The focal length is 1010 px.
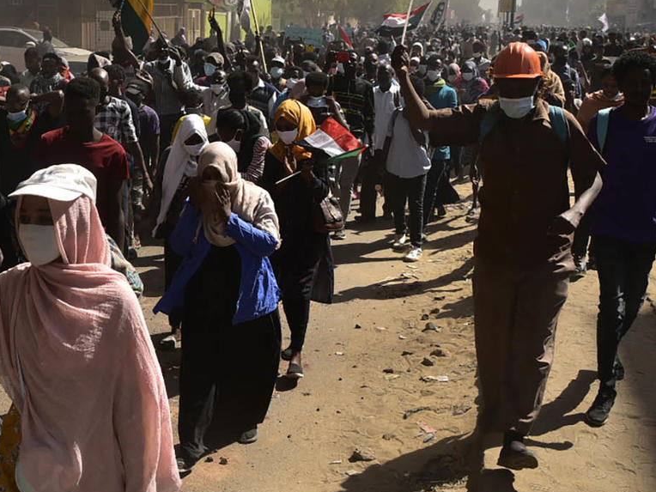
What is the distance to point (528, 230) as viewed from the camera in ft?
15.5

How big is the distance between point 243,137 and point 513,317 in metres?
2.74

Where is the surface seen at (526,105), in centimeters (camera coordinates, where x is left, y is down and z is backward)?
(-88, -64, -466)

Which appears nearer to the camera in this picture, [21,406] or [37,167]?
[21,406]

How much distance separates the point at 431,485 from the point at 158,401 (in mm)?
2569

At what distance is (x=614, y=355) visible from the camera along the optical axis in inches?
221

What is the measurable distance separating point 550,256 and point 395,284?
4.45 metres

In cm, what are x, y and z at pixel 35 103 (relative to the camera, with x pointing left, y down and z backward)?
(250, -122, -834)

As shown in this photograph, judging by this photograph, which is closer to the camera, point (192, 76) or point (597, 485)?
point (597, 485)

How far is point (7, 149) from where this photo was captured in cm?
796

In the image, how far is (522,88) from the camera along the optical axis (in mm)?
4663

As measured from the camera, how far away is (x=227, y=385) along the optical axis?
5.30 m

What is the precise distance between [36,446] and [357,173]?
30.1ft

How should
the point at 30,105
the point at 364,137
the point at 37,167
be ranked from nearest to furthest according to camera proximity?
the point at 37,167 < the point at 30,105 < the point at 364,137

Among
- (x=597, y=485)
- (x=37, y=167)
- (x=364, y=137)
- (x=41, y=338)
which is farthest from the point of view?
(x=364, y=137)

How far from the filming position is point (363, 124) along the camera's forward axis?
10748 mm

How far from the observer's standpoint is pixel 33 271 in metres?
2.93

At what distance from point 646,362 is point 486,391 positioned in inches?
77.4

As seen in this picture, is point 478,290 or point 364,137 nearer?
point 478,290

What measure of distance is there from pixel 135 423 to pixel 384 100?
8.09 m

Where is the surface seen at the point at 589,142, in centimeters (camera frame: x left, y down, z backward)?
(-117, -47, -478)

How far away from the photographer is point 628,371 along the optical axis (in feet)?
20.9

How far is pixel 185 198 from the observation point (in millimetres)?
6594
